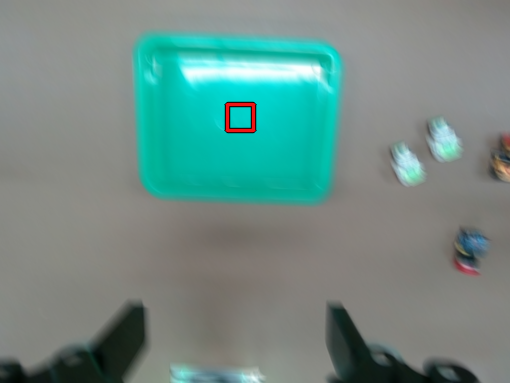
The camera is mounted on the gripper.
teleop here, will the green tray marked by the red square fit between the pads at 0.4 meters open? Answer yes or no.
Yes.
